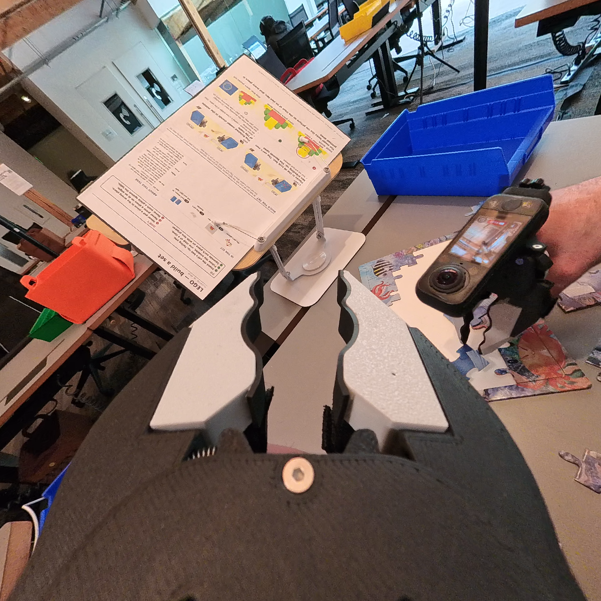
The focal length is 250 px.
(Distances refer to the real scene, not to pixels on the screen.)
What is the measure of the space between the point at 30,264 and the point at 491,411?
5329 millimetres

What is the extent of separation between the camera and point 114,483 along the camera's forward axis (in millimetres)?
52

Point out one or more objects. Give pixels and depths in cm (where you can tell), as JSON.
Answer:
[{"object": "counter", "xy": [302, 374], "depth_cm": 45.1}, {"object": "blue bin", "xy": [455, 152]}]

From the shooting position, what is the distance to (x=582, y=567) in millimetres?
213

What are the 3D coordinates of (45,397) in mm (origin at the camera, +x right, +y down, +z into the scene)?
(-1378, 525, 1361)

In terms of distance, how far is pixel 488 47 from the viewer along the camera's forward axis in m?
2.52

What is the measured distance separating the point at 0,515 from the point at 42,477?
53.2cm

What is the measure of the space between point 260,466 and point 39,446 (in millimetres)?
2584

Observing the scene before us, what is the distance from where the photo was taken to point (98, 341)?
276.4cm

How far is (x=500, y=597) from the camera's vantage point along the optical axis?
3.6 cm

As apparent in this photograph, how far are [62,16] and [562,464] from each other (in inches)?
322.92

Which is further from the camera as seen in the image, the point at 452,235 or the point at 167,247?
the point at 452,235

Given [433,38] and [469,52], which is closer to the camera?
[469,52]

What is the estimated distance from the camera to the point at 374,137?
2.55 meters

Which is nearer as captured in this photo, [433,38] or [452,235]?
[452,235]

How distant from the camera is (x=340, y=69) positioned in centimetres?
187.9

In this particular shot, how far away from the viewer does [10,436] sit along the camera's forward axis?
1.33m

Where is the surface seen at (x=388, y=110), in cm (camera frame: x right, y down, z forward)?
(96.4, -206.7, 275.0)
